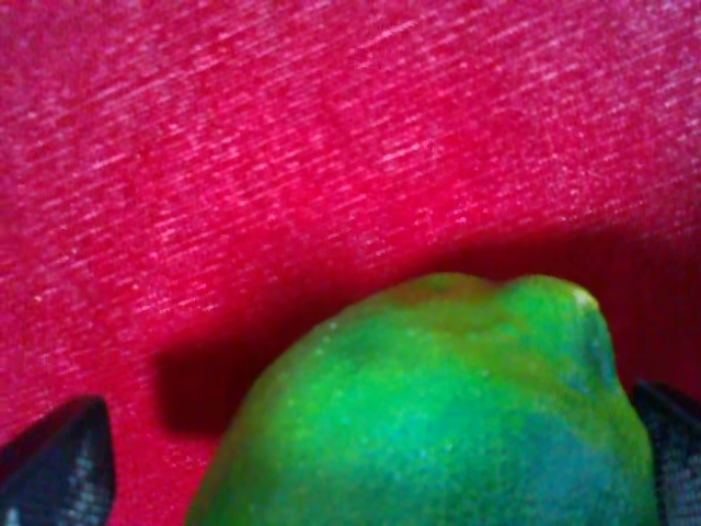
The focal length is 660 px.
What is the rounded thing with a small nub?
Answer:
It looks like a piece of fruit, possibly a lime or lemon.
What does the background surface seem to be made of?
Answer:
It seems to be made of woven fabric.
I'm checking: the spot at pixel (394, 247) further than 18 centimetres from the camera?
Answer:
no
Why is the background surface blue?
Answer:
The surface isn't blue; it is a pinkish red.
